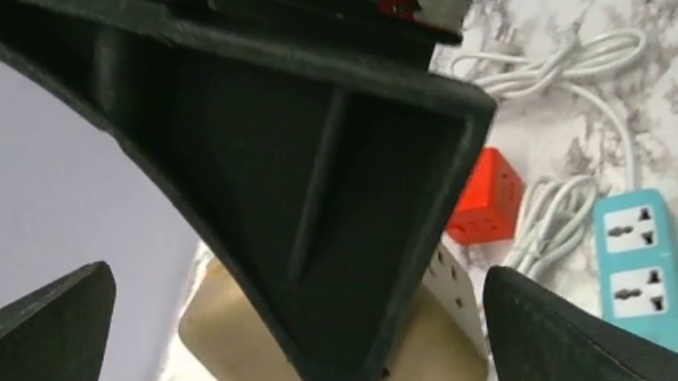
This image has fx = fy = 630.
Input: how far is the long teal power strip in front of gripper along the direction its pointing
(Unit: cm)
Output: 13.3 cm
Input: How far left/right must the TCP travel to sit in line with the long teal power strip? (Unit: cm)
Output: right by 22.1 cm
